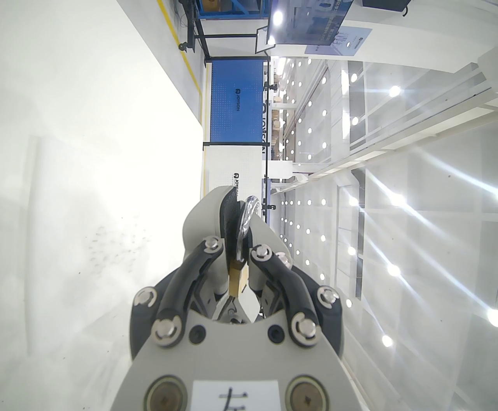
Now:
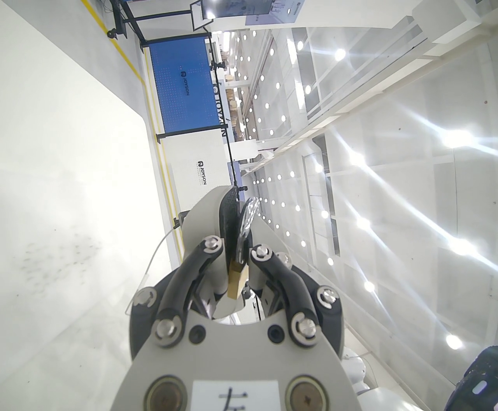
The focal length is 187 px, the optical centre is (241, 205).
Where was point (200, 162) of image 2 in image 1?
[236, 174]
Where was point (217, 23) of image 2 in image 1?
[278, 49]
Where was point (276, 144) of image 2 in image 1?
[312, 169]
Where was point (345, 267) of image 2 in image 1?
[364, 313]
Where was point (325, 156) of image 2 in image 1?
[363, 190]
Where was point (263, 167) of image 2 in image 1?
[294, 189]
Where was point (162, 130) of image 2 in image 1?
[208, 139]
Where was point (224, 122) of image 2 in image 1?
[266, 140]
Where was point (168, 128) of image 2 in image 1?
[214, 137]
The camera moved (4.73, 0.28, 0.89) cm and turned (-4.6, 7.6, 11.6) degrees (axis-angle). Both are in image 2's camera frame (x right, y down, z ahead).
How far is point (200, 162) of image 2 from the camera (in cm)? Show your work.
In image 1: (236, 174)
Lens distortion: small
With the camera's turn undone = (236, 174) rotated by (4.6, -7.6, -11.6) degrees = (203, 162)
Shift in x = 203 - 200 = 3 px, too small to triangulate
Depth ≈ 316.7 cm
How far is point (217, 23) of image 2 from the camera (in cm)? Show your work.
In image 1: (278, 49)
Lens distortion: too large to triangulate
Depth ≈ 264.7 cm
